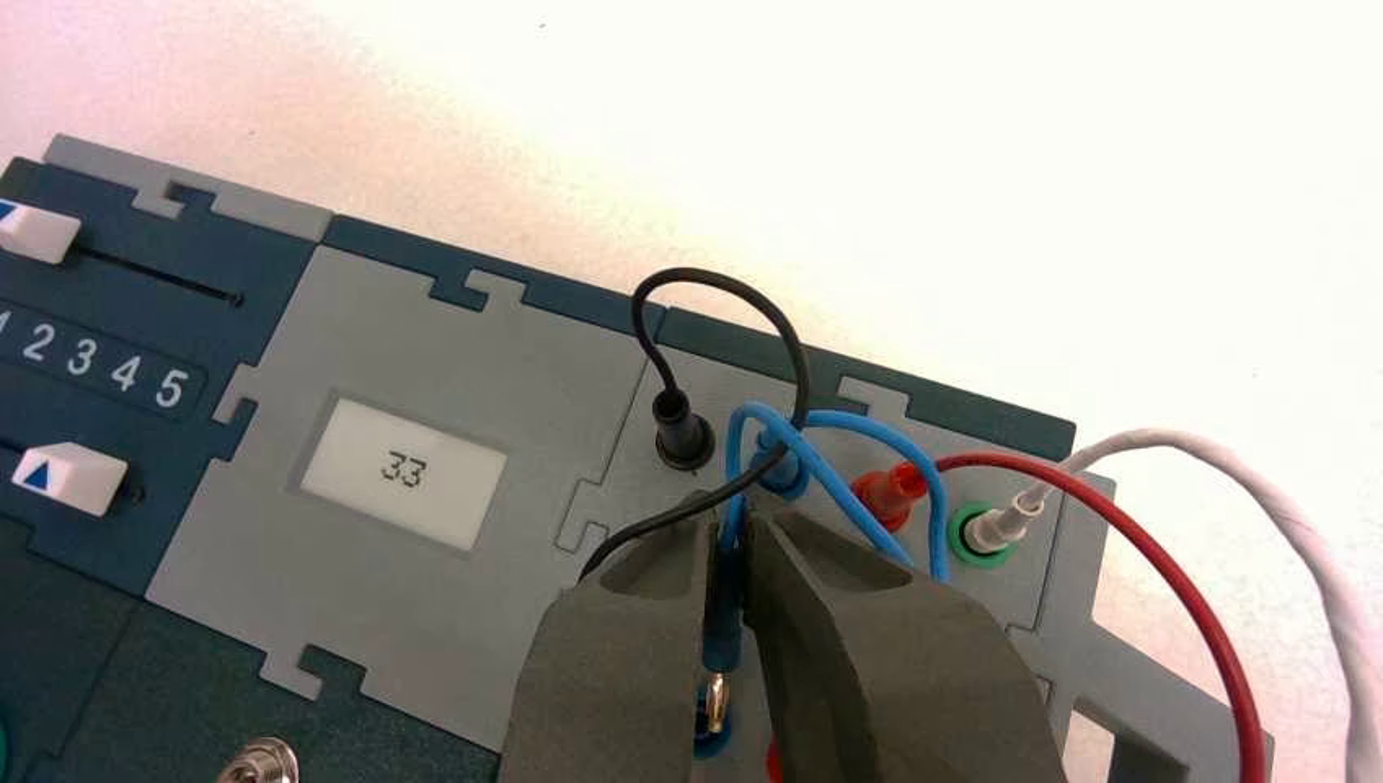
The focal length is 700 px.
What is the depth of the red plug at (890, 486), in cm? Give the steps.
Real size: about 1.2 cm
Edge pixels: (875, 469), (912, 511)
Apparent size = sqrt((912 - 875)^2 + (511 - 469)^2) = 56 px
Depth = focal length * real size / apparent size = 700 * 1.2 / 56 = 15.0 cm
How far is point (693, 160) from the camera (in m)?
0.29
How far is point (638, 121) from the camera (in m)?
0.30
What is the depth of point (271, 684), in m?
0.16
